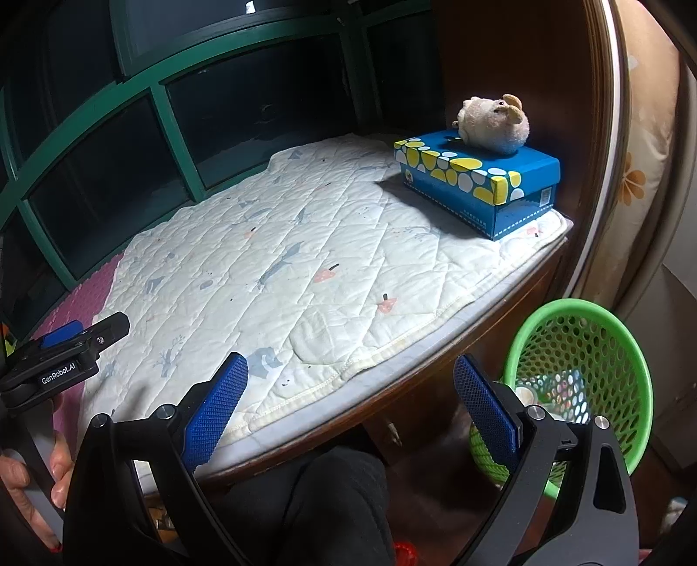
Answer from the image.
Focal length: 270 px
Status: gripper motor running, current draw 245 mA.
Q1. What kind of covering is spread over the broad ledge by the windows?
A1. A white quilted pad with small printed patterns covers the ledge.

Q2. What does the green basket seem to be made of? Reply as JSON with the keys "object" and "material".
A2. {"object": "green basket", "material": "plastic"}

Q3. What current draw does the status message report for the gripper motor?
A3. The gripper motor's reported current draw is 245 mA.

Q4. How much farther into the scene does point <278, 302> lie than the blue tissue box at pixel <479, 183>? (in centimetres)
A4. 4.6 centimetres

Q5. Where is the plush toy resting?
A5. On top of the blue box

